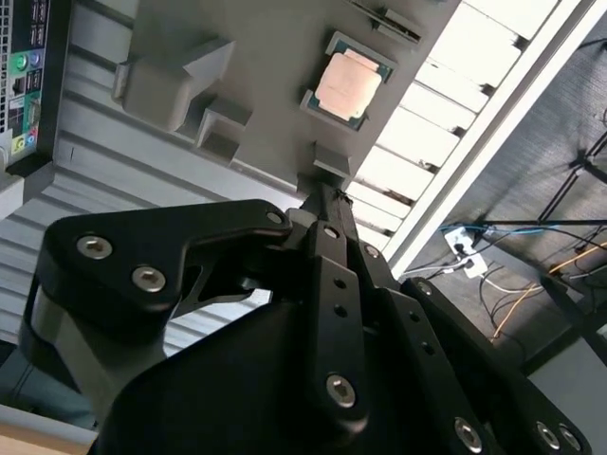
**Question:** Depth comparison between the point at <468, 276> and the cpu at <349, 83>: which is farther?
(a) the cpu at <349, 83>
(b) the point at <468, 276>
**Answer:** b

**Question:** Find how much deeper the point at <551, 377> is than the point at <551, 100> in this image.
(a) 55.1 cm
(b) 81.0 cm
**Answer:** a

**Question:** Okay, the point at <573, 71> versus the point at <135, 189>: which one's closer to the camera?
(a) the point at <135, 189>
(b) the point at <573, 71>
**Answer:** a

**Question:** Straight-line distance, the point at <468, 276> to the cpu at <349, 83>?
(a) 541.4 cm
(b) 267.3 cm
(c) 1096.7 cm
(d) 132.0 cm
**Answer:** d

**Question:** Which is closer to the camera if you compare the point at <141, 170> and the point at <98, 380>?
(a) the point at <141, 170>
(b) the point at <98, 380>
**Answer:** b

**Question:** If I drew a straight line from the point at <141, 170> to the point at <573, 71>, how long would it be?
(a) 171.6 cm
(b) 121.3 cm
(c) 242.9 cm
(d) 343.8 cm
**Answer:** b

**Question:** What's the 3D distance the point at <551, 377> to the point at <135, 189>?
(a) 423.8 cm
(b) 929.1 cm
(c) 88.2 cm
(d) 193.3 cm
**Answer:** d

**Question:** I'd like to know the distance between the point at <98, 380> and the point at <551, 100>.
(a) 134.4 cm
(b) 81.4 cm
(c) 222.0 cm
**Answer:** a

